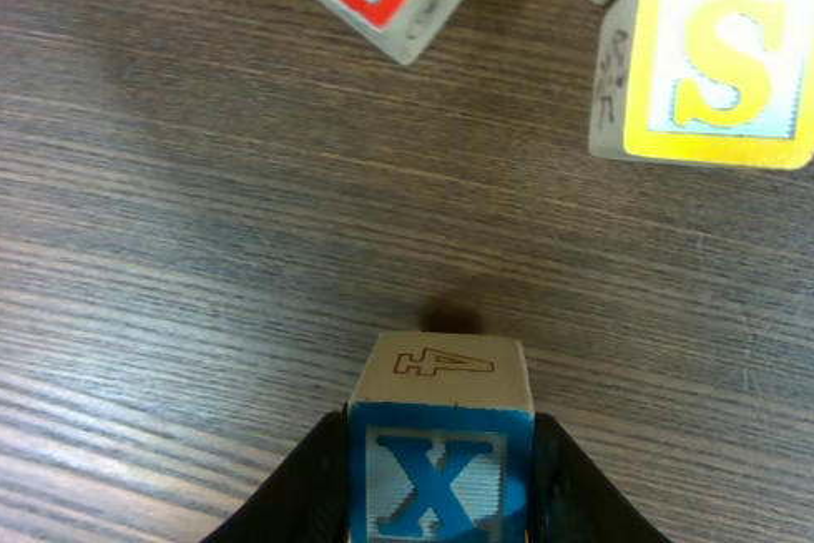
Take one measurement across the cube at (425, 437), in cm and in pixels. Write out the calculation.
Real size ≈ 2.8 cm
Opposite edges: (351, 437), (532, 437)
Size in the image = 532 - 351 = 181 px
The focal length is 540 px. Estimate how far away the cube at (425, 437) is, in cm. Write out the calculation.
Distance = focal length × real size / size in the image = 540 × 2.8 / 181 = 8.4 cm
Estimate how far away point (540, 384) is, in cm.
12.3
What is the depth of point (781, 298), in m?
0.12
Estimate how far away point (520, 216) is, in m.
0.12
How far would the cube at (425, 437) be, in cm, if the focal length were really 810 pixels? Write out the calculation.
Distance = focal length × real size / size in the image = 810 × 2.8 / 181 = 12.5 cm
